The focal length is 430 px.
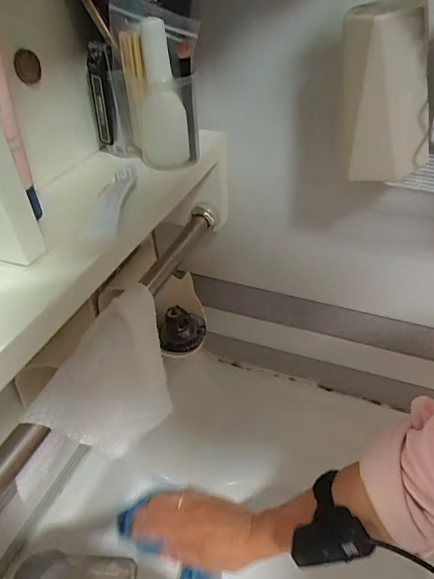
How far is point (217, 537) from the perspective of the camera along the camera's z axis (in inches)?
18.10

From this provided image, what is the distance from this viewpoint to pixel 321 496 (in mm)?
403

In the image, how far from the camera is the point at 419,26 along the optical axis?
0.917 ft

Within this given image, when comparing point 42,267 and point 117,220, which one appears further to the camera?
point 117,220

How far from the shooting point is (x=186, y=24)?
1.014 feet

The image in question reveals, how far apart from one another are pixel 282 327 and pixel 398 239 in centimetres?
19.3

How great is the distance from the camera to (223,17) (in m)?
0.373

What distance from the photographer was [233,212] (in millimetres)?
507

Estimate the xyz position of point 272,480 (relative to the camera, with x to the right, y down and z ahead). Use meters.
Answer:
(0.076, 0.261, 0.555)

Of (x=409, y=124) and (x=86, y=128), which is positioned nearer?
(x=409, y=124)

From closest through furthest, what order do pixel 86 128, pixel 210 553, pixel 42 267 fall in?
pixel 42 267 < pixel 86 128 < pixel 210 553

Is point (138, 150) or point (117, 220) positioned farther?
point (138, 150)

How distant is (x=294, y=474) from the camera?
55.6cm

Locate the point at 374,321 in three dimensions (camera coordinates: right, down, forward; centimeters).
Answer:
(19.1, 4.0, 50.3)

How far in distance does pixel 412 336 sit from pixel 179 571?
0.386 metres

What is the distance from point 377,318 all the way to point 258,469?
260mm

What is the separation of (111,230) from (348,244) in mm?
268

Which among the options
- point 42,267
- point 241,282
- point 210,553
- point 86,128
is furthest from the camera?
point 241,282

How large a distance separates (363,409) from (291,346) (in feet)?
0.450

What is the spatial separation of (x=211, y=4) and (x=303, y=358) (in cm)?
40.8

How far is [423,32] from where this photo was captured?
0.924 ft

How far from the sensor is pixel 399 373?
53.4 cm

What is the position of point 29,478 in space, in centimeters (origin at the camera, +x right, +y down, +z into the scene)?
(-13.5, 13.8, 30.6)
